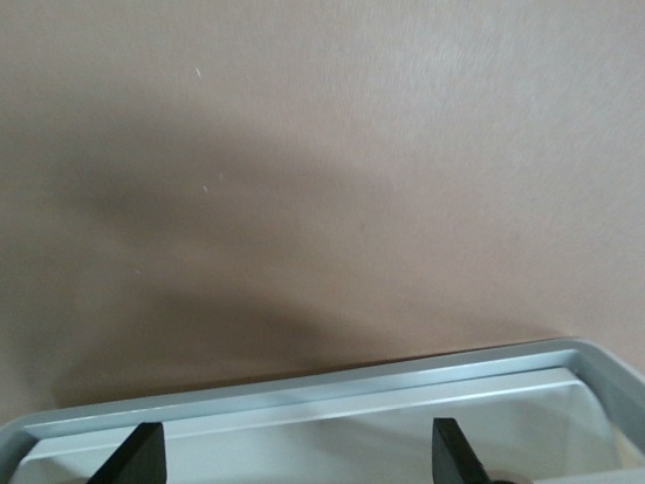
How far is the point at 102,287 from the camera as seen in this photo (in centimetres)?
20.6

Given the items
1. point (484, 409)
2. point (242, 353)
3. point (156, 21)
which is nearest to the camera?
point (156, 21)

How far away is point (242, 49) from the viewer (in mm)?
177

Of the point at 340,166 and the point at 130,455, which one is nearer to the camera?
the point at 130,455

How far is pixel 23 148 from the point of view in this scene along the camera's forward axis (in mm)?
187

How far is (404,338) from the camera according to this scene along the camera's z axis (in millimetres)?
215

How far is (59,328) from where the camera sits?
0.212 meters

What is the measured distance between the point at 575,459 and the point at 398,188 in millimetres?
140

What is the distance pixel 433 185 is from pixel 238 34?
0.322 feet

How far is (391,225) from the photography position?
19.9 centimetres

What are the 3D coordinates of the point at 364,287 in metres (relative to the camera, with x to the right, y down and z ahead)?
(0.019, 0.021, 0.207)

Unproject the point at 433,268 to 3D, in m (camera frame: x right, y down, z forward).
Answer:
(0.050, 0.012, 0.205)

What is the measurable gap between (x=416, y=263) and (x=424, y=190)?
0.033 m

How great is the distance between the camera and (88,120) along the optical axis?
0.184 meters

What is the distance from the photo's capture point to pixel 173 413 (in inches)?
8.03

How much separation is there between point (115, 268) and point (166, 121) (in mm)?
70

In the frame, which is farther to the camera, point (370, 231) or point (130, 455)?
point (370, 231)

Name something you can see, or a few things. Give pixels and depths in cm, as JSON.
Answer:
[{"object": "white drawer", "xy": [303, 386], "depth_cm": 20.4}]
